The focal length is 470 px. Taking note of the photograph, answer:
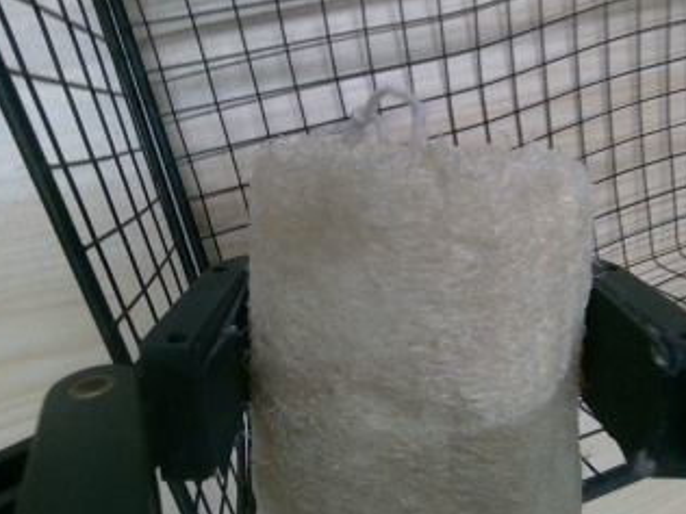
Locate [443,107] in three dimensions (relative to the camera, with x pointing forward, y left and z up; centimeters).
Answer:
(16.4, -3.6, 5.3)

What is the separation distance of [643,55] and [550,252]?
15.5 cm

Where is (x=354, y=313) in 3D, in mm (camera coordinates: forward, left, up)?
(68, -2, -8)

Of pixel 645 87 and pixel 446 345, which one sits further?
pixel 645 87

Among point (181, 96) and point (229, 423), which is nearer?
point (229, 423)

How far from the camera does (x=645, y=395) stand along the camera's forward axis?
2.68 inches

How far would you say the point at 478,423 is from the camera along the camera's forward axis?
0.069 metres

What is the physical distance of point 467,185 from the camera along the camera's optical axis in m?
0.064

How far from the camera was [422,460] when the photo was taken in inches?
2.76

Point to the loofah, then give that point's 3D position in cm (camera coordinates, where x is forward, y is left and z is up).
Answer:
(413, 322), at (6.7, -1.0, -0.9)

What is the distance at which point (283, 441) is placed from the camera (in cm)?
7.6

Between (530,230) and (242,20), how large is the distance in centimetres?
11.9

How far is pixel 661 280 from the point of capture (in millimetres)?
200

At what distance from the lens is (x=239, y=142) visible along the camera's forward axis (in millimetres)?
153

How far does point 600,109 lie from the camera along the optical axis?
0.574ft

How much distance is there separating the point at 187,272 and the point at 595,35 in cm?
16.8

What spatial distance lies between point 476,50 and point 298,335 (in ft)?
0.436
